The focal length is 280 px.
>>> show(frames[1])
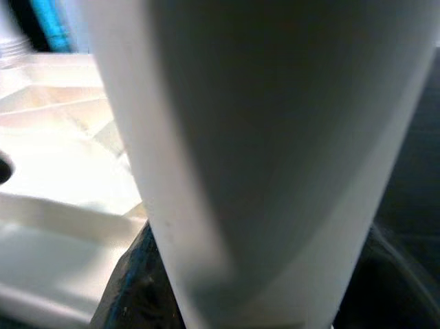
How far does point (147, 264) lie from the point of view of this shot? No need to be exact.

around 62 mm

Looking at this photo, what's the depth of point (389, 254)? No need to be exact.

around 61 mm

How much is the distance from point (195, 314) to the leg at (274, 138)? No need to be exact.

around 44 mm

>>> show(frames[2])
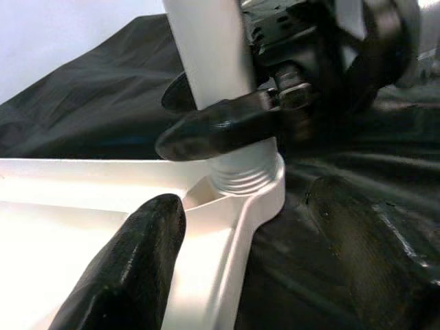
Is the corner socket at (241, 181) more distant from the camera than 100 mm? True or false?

true

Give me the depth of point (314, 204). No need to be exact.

around 100 mm

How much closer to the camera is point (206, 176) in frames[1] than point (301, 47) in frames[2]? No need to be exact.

88 mm

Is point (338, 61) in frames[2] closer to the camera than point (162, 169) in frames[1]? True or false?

false

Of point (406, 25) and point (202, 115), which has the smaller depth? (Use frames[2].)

point (406, 25)

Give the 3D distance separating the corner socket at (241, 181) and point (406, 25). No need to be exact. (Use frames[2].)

around 110 mm

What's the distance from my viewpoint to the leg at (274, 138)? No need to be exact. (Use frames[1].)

around 43 mm

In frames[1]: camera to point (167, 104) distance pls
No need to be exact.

around 45 mm

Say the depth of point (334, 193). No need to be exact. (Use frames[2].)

around 87 mm

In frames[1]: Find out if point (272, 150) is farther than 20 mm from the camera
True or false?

true

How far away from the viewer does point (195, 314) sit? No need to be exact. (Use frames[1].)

around 61 mm

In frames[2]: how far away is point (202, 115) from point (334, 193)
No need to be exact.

around 79 mm

